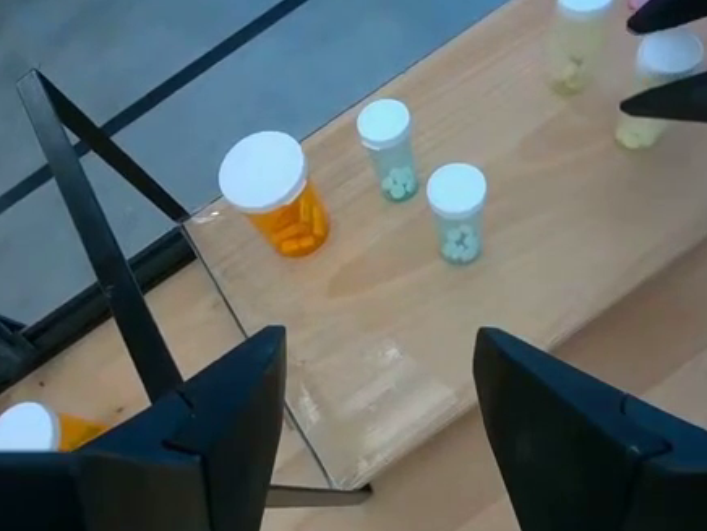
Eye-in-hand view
How much farther than the surface at [597, 468] is the surface at [312, 91] from the camera? Measure in centimeters. Leave out the unit.
159.4
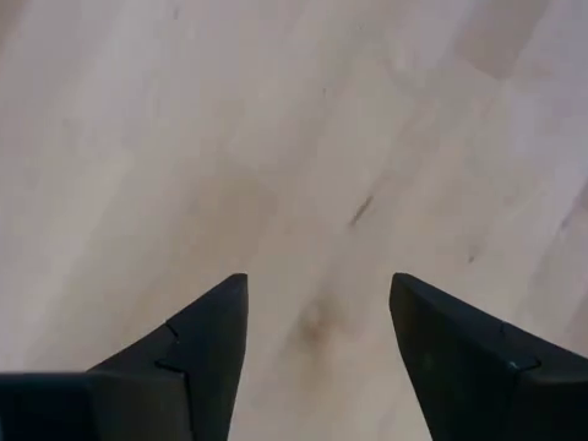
How much farther than the surface at [483, 335] is the surface at [339, 200] from the camera? Measure in centimeters. Leave out the unit.
19.7
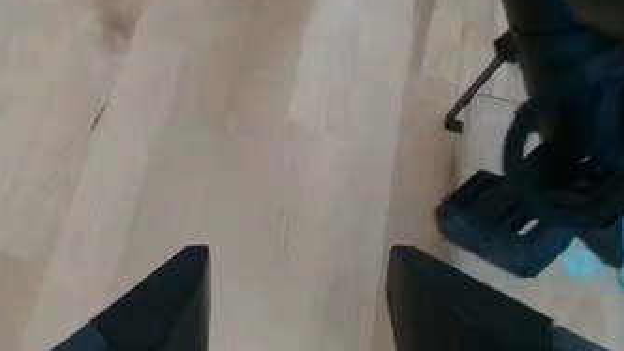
How much farther than the surface at [188, 269] is the surface at [615, 53] from the camera? Measure in centimeters. Leave out the unit.
16.4
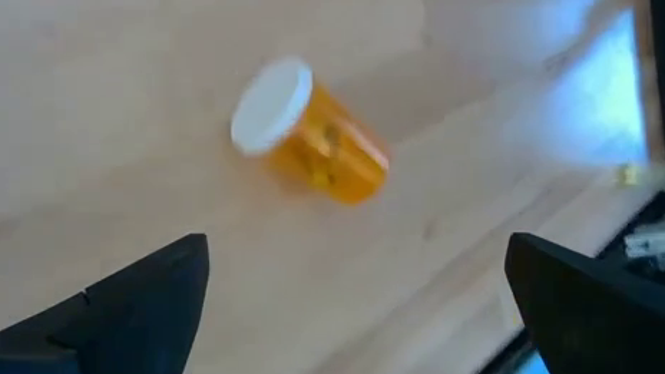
How much farther than the surface at [172, 297] is the surface at [294, 55] from the camera? Measure in centimeters. Leave out the unit.
14.5
